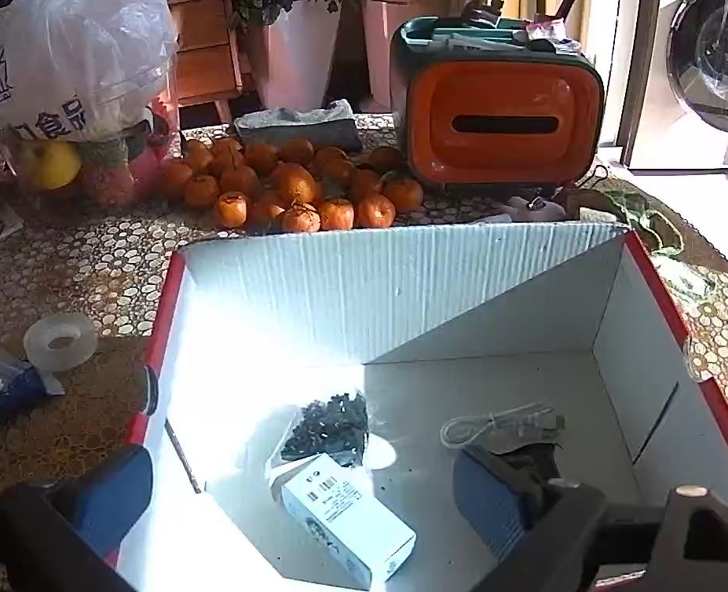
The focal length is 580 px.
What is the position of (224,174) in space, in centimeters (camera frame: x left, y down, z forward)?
(13.4, -11.8, 54.8)

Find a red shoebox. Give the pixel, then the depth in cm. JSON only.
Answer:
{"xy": [159, 347], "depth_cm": 26.9}

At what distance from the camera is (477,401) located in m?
0.367

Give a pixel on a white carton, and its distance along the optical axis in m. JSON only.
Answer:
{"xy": [350, 524], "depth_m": 0.274}

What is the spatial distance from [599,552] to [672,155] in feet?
5.958

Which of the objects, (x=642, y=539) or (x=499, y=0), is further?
(x=499, y=0)

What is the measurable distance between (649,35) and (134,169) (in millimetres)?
1407

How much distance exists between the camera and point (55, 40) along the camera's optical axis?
41.5 centimetres

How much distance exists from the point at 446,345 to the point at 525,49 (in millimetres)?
291

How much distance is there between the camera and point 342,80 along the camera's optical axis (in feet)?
5.827

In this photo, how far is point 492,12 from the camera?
52.1cm

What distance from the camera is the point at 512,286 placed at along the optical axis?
0.356 m

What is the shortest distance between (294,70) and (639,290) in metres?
1.489

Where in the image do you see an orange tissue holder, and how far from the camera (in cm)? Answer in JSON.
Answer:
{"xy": [499, 119], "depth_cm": 49.5}

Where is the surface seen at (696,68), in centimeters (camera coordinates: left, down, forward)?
(-97.1, -65.3, 139.8)

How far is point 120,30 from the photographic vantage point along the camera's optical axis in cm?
44.6

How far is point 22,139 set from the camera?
1.551 ft

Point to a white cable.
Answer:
(499, 422)

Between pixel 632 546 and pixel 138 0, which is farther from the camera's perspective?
pixel 138 0

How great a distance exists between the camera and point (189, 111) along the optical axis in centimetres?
163.6

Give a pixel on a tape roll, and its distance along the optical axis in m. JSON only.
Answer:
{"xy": [61, 339], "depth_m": 0.409}

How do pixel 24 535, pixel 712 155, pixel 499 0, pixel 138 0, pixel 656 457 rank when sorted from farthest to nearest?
pixel 712 155
pixel 499 0
pixel 138 0
pixel 656 457
pixel 24 535
